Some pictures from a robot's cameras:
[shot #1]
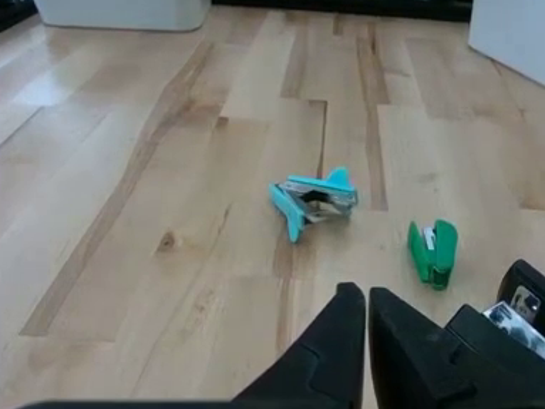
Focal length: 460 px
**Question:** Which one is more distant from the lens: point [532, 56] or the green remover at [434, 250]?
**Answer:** point [532, 56]

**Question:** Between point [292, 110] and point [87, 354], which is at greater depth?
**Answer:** point [292, 110]

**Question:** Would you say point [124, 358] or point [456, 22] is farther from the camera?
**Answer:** point [456, 22]

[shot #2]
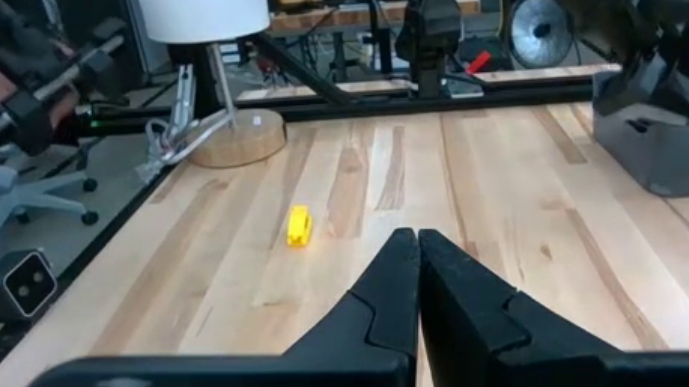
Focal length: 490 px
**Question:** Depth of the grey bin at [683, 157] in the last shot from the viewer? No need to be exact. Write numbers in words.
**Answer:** eighteen inches

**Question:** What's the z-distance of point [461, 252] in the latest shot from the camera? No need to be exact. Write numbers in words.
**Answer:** four inches

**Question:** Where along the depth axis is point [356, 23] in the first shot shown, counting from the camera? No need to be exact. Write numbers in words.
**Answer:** twenty-one inches

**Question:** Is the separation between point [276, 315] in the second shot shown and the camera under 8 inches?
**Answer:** nope

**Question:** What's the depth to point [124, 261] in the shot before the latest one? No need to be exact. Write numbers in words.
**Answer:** nine inches

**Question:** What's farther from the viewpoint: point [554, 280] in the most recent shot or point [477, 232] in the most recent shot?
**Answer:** point [477, 232] in the most recent shot

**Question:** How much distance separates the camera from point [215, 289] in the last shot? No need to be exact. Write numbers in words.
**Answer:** eighteen inches

